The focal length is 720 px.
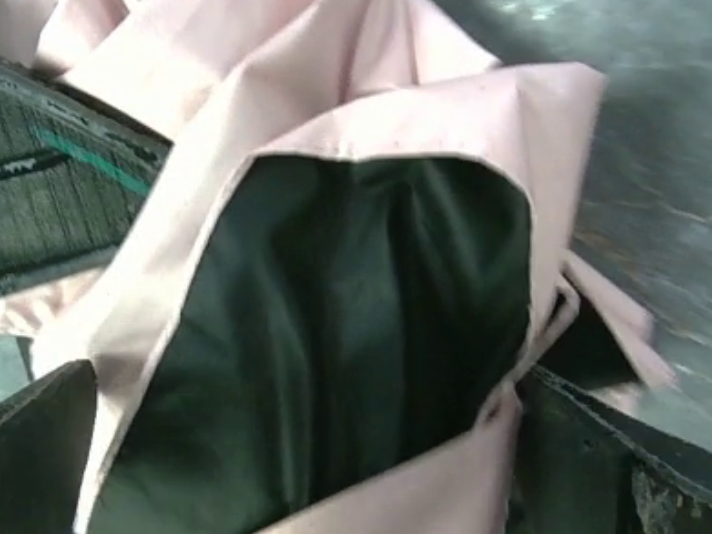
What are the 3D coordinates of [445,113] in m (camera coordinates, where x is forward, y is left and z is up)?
(0.119, -0.014, 0.025)

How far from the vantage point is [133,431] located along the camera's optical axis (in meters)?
0.129

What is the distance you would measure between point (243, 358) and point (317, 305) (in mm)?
16

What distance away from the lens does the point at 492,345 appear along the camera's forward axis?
120mm

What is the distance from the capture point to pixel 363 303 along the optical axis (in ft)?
0.391

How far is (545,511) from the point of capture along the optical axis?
125 millimetres

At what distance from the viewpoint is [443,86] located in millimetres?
122

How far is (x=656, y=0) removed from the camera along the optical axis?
151 millimetres

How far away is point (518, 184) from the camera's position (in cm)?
11.6

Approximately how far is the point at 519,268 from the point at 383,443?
0.037m

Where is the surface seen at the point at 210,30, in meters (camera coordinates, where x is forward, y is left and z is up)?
(0.138, 0.028, 0.046)

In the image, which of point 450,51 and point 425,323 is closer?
point 425,323

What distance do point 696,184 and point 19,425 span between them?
13.9cm

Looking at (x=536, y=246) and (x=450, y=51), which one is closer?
(x=536, y=246)

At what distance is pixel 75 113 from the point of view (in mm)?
134

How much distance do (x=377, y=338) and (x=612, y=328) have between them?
5.2 centimetres

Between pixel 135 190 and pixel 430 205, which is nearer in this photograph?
pixel 430 205

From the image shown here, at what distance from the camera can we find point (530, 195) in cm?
11.7

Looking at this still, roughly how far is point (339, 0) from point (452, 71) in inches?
1.03

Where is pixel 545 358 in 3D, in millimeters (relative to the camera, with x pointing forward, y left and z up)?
(144, -38, -18)

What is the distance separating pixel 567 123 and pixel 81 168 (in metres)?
0.092
